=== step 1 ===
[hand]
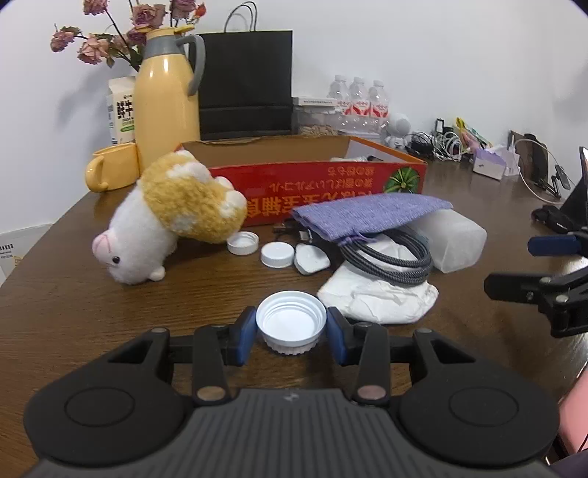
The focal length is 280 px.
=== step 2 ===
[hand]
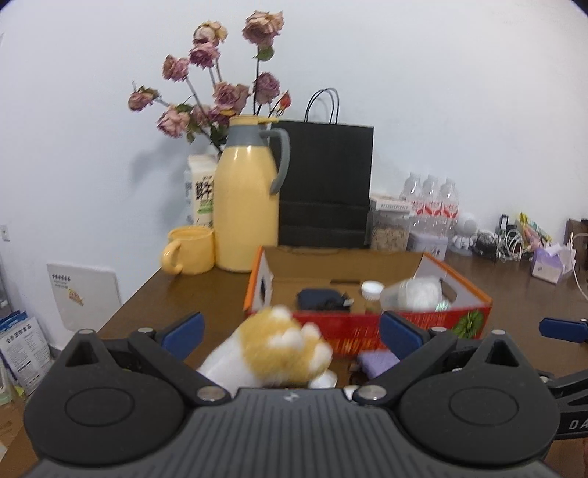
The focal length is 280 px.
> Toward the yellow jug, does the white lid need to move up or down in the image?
up
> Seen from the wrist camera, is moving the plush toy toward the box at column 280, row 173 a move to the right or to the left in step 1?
right
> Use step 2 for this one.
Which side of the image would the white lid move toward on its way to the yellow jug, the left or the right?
left
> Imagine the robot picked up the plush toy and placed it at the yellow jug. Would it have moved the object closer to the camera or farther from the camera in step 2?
farther
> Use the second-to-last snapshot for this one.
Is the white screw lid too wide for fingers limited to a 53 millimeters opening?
no
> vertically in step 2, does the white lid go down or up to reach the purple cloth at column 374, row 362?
down
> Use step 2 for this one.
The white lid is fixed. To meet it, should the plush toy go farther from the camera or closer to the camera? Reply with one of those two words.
farther
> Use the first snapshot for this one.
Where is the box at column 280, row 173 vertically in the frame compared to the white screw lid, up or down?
up
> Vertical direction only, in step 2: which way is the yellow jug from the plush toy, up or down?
up
